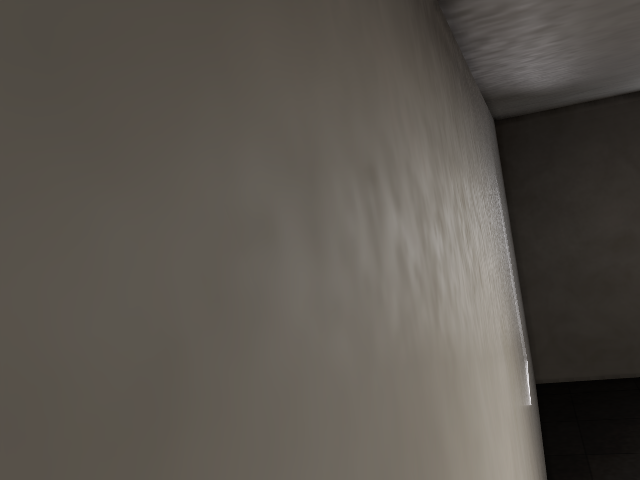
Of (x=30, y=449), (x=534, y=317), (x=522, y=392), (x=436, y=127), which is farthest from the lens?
(x=534, y=317)

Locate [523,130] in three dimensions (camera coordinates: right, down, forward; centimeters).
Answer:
(197.3, -106.2, 571.8)

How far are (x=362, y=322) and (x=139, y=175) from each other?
180 mm

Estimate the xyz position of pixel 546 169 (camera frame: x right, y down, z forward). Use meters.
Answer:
(2.192, -0.682, 5.707)

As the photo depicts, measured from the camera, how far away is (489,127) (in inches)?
138.08

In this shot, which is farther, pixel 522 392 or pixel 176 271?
pixel 522 392

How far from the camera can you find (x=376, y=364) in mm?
310

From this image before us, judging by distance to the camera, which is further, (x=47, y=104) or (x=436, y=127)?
(x=436, y=127)

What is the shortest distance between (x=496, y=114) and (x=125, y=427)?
5.050 m

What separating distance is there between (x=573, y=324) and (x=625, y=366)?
0.621 meters

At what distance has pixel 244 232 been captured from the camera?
185 millimetres

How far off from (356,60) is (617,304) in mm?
6081

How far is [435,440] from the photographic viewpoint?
0.434 meters

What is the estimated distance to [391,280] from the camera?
14.70 inches

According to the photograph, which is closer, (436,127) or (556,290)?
(436,127)

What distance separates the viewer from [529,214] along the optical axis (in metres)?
5.814

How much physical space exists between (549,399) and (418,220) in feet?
18.796

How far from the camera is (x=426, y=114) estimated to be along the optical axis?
675 mm

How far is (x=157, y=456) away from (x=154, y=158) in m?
0.069

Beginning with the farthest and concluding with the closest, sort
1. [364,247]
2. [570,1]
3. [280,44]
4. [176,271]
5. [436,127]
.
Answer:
[570,1]
[436,127]
[364,247]
[280,44]
[176,271]

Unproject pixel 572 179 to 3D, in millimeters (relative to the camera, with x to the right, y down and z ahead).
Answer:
(2419, -580, 5651)

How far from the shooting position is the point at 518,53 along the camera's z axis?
1879 millimetres

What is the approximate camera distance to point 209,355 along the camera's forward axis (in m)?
0.154
